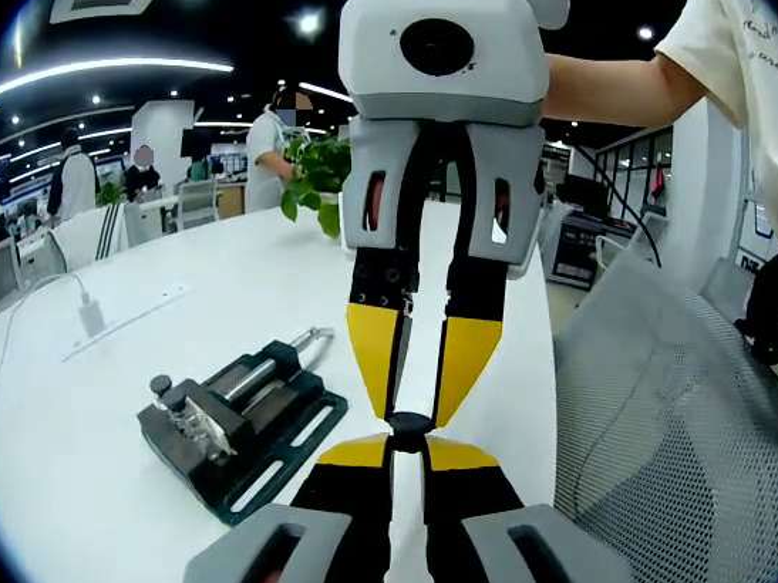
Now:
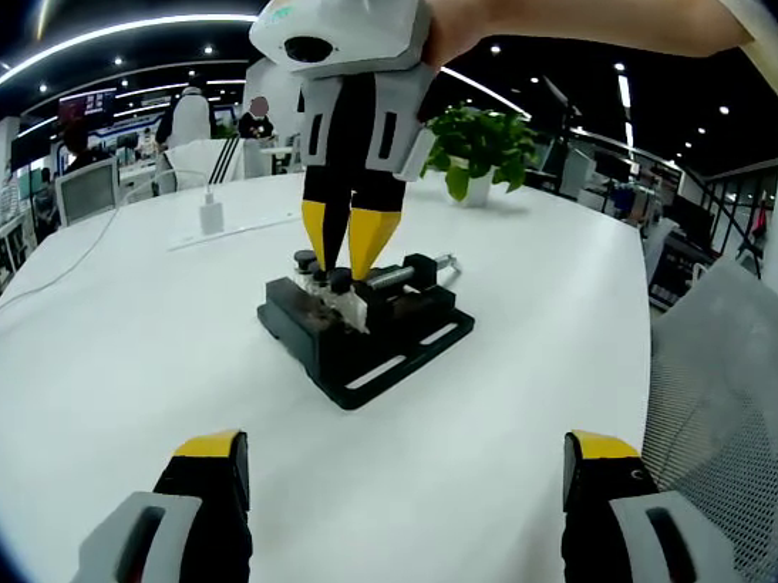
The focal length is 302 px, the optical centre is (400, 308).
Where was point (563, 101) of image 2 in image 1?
hidden
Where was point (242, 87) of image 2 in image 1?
[129, 135]
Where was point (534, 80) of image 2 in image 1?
hidden
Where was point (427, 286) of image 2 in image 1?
[291, 375]
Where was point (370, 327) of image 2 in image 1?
[236, 448]
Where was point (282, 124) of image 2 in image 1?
[168, 172]
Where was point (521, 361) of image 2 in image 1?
hidden
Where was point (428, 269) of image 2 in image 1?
[288, 357]
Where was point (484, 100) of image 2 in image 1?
hidden
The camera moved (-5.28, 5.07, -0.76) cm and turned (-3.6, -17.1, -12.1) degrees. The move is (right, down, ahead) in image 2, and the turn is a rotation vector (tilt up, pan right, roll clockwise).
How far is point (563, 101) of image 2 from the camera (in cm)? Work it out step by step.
Match in image 1: hidden, so can't triangulate
Depth by eye ~ 155.5 cm
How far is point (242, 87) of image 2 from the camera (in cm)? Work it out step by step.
Match in image 1: (129, 135)
Lens distortion: too large to triangulate
Depth by eye ~ 396.9 cm
